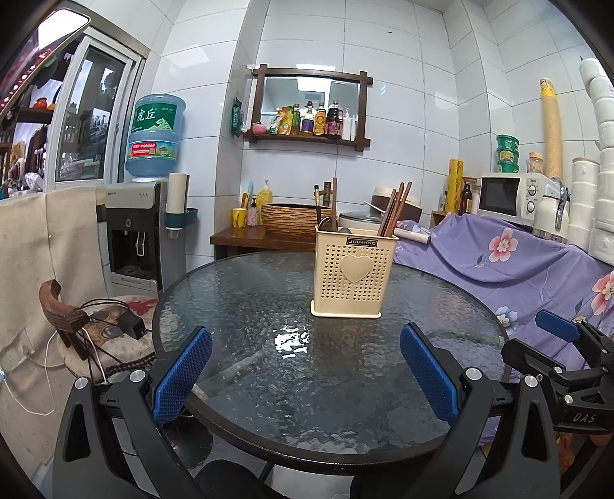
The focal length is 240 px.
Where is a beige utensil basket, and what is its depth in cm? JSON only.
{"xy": [352, 264], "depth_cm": 39.2}
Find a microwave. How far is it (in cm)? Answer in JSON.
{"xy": [502, 194], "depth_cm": 84.2}
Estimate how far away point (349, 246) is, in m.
0.383
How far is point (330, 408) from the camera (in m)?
0.221
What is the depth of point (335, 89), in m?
1.241
